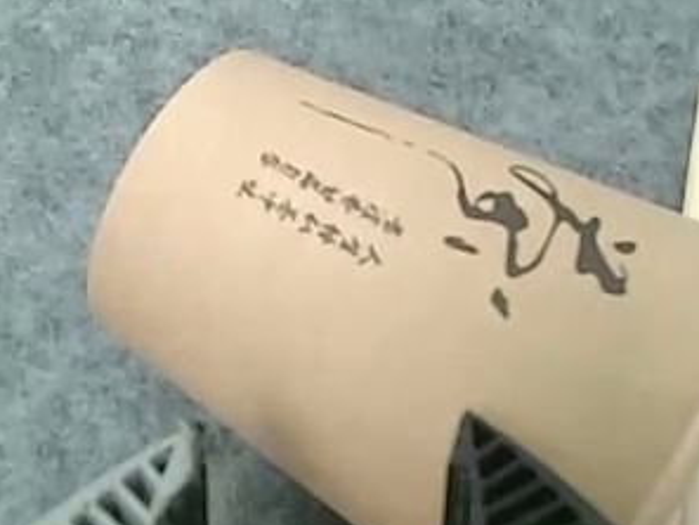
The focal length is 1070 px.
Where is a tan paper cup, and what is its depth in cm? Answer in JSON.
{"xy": [341, 268], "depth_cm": 14.4}
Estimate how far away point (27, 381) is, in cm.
19.9
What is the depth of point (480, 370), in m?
0.136
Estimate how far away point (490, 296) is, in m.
0.137
